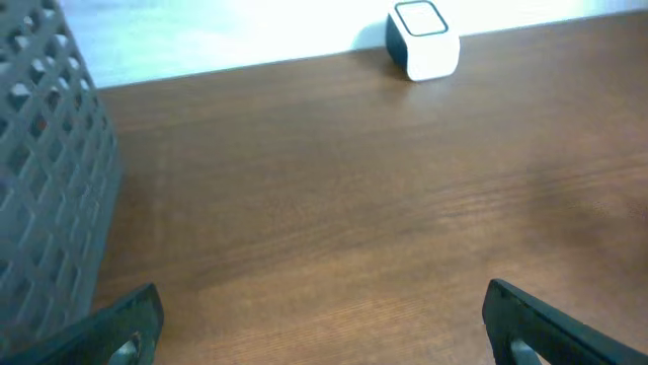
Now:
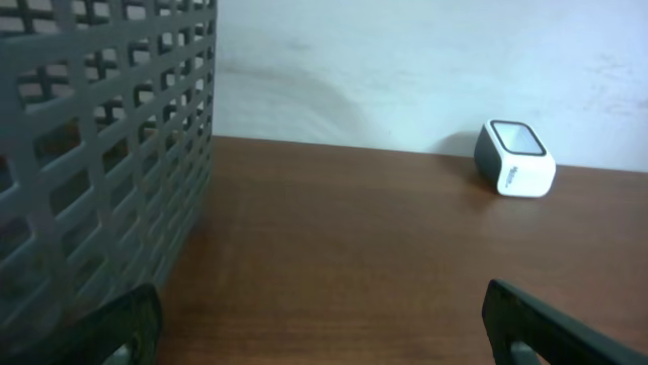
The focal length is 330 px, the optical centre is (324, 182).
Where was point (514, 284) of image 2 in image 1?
[424, 165]
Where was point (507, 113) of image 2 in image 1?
out of view
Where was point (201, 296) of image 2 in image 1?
[142, 254]
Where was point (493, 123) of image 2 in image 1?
[397, 6]
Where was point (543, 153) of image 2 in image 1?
[445, 29]
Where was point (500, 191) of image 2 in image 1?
[411, 77]
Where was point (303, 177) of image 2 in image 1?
[219, 111]
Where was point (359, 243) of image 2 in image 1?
[283, 164]
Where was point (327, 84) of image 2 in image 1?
[217, 0]
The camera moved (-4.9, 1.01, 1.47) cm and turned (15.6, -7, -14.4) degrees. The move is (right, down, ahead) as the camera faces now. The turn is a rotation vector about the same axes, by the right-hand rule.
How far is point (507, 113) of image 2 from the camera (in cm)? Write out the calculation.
Match in image 1: out of view, so can't triangulate
Depth ≈ 61.0 cm
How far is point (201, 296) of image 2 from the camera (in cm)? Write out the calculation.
Match in image 1: (142, 254)
Lens distortion: small
With the camera's turn undone = (142, 254) rotated by (-15.6, 7, 14.4) degrees = (156, 302)
Parallax in x = 156 - 201 = -45 px
Pixels from centre = 156 - 324 = -168 px
Depth = (focal length · move right - pixels from centre · move ahead) / parallax = (330 · (-4.9) - (-168) · 1.47) / (-45) = (-1617 - (-246.96)) / (-45) = -1370.04 / (-45) = 30.4 cm
